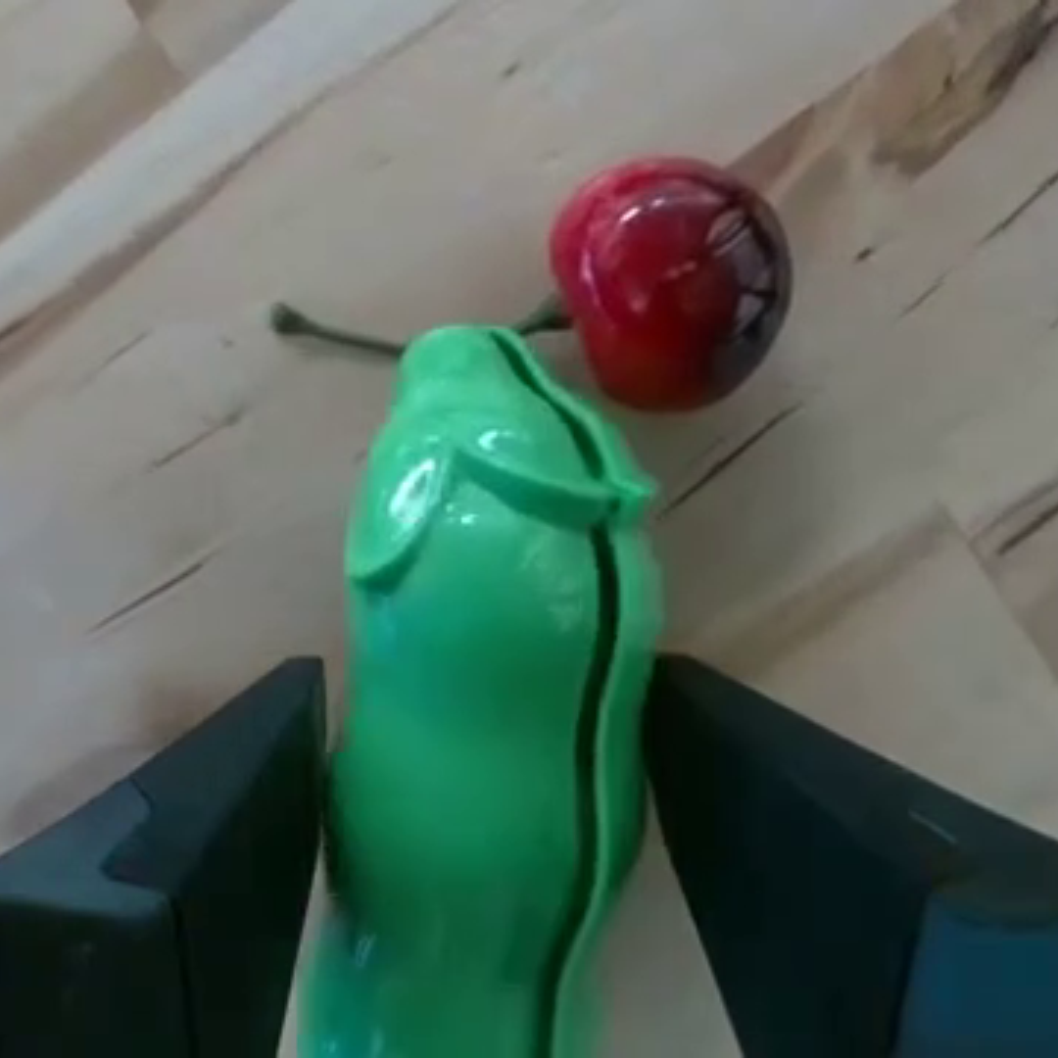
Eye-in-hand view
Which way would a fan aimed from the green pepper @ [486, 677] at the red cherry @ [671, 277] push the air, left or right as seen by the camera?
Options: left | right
right
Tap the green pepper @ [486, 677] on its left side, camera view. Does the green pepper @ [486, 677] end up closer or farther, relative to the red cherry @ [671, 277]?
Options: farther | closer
closer
